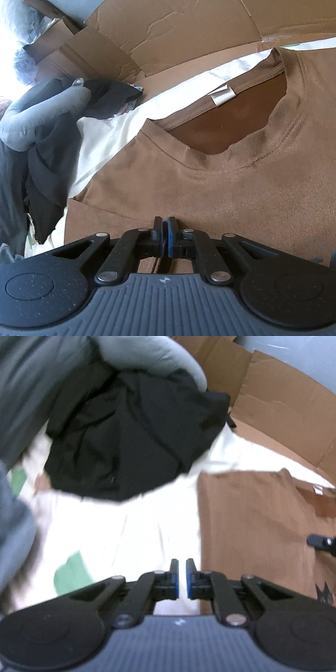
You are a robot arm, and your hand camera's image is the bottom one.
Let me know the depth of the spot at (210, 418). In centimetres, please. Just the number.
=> 24.9
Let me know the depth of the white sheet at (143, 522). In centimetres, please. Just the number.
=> 20.6
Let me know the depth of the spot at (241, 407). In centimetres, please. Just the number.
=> 45.4
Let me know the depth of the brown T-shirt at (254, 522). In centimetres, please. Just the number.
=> 24.0
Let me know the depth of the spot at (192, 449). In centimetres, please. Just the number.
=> 24.1
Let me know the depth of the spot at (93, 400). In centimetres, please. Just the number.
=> 23.6
